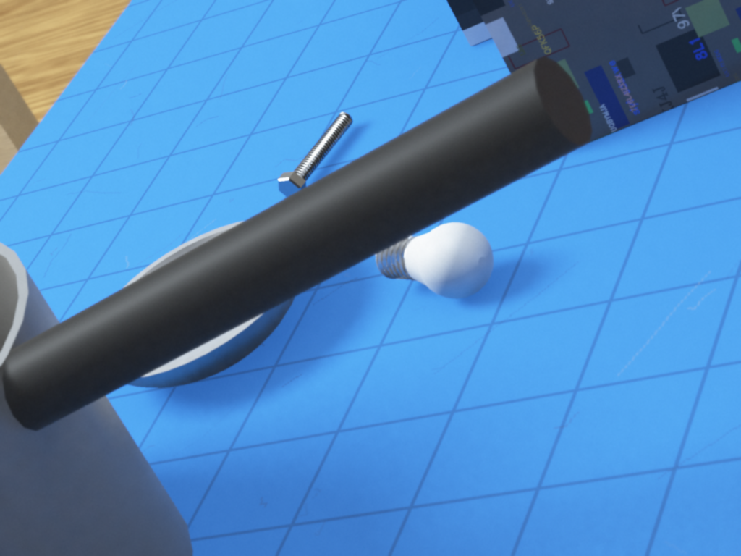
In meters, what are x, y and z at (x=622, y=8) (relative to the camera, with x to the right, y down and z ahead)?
(0.079, -0.084, 0.696)

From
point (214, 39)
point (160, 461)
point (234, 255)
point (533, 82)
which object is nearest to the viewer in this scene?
point (533, 82)

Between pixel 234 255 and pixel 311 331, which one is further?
pixel 311 331

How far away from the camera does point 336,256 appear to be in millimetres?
516

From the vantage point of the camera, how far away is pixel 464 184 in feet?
1.63

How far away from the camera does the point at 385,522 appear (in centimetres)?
60.4

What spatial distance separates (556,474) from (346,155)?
244 millimetres

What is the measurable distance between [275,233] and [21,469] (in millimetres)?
100

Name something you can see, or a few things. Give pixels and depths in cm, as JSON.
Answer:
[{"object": "bulb", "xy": [441, 260], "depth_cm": 66.7}]

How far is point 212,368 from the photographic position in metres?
0.70

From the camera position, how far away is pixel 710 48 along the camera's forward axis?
702 mm

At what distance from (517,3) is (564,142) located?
0.22m

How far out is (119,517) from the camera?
1.960 feet

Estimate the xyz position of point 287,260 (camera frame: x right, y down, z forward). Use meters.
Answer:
(-0.019, -0.004, 0.519)

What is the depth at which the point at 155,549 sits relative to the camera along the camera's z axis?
2.005 feet

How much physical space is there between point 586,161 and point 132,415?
16.7cm

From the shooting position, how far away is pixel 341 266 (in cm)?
52.0

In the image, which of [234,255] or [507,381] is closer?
[234,255]
